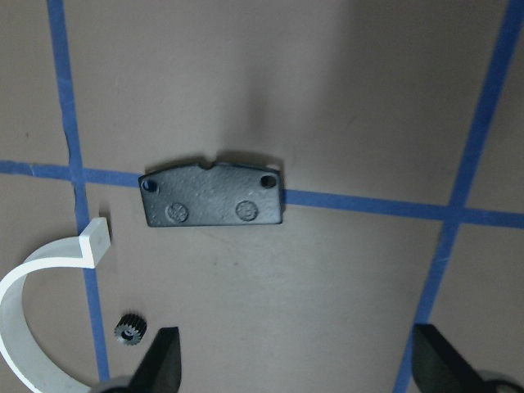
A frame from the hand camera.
- How far does the small toothed metal bearing gear sit to either side of the jaws (centimetres)? Round it. Spell it out.
- Eleven centimetres to the left.
- how far ahead along the gripper direction is the small toothed metal bearing gear
I need it in centimetres. Round it. Spell it out.
- Twelve centimetres.
